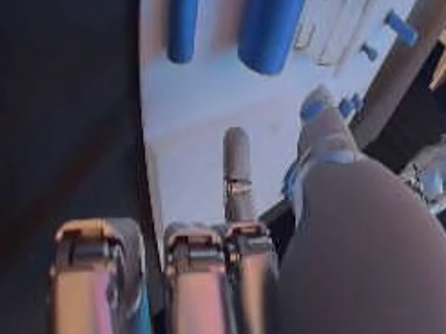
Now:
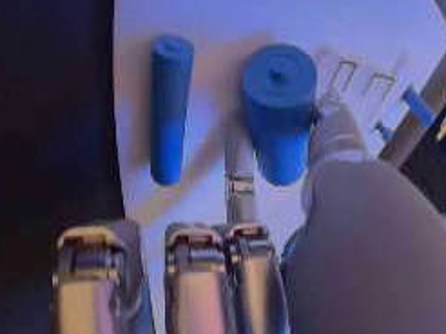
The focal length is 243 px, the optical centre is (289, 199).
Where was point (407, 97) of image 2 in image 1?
[390, 20]
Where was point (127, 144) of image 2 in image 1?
[149, 27]
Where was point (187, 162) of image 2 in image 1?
[196, 52]
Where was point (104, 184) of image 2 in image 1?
[125, 69]
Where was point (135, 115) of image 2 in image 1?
[157, 0]
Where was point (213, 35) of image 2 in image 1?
out of view
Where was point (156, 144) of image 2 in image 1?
[176, 18]
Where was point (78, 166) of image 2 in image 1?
[106, 47]
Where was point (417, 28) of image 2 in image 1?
out of view
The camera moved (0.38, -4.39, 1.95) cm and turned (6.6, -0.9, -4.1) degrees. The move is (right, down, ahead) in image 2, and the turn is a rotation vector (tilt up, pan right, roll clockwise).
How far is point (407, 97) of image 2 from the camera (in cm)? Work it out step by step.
In image 1: (390, 20)
Lens distortion: too large to triangulate
Estimated depth ~ 25.4 cm
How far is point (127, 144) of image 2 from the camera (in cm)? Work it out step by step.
In image 1: (149, 27)
Lens distortion: too large to triangulate
Estimated depth ~ 8.8 cm
